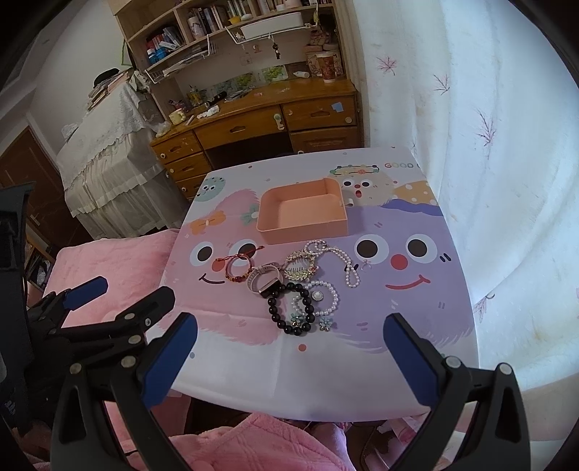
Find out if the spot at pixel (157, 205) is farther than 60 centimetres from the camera Yes.
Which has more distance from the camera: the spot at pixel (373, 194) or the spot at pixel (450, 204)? The spot at pixel (373, 194).
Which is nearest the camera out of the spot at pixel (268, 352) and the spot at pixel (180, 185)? The spot at pixel (268, 352).
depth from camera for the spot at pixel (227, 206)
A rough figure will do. Approximately 57 centimetres.
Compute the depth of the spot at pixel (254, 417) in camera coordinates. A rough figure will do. Approximately 21 centimetres.
